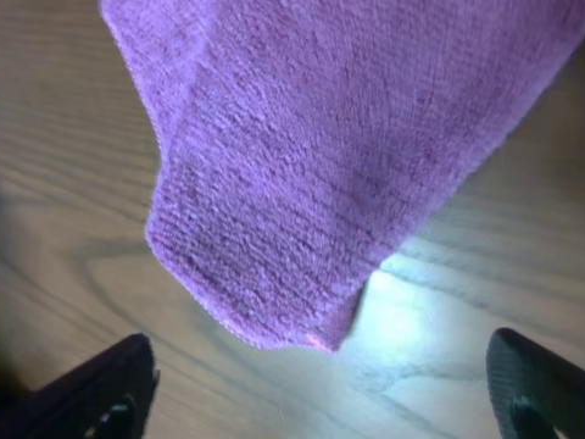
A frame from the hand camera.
point (133, 57) depth beyond point (361, 172): 1.9 inches.
camera range to point (168, 290): 8.7 inches.
depth to point (375, 92): 4.8 inches.
